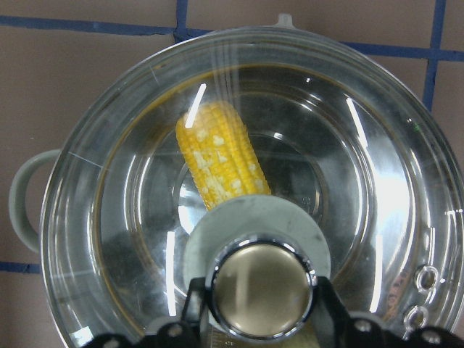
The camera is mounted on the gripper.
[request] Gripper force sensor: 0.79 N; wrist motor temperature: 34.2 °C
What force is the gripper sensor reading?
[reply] The gripper force sensor is reading 0.79 N.
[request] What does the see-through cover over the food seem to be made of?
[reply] It seems to be made of clear glass or plastic.
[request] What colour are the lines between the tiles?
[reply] The lines between the tiles are dark blue.
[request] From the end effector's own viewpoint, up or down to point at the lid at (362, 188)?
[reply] up
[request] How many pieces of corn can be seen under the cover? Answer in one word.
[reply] One
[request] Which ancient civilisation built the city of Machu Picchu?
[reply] Machu Picchu was built by the Inca civilisation.
